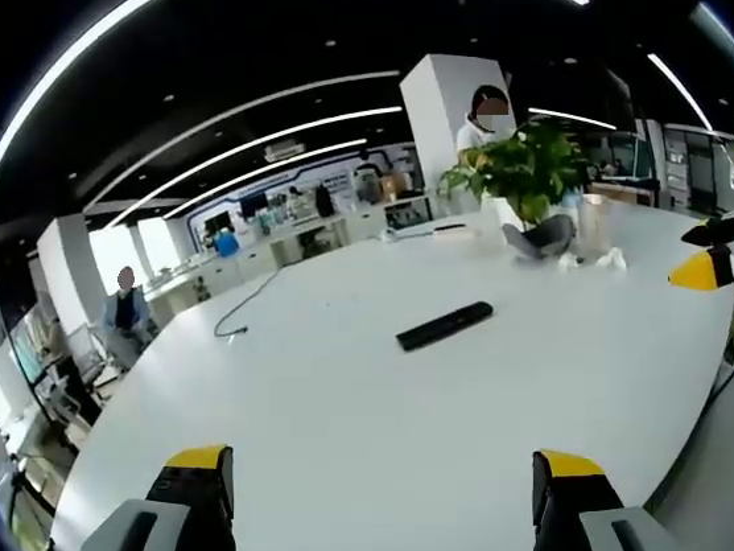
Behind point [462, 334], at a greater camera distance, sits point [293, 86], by two hundred seventy-seven centimetres.
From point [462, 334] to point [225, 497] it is thirty-five centimetres.
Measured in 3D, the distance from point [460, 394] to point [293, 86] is four hundred fifteen centimetres.
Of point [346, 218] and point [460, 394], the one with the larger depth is point [346, 218].
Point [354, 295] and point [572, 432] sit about fifty centimetres from each other.
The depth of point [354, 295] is sixty-two centimetres.
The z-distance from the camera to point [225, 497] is six centimetres.
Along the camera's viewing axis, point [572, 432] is seventeen centimetres out.
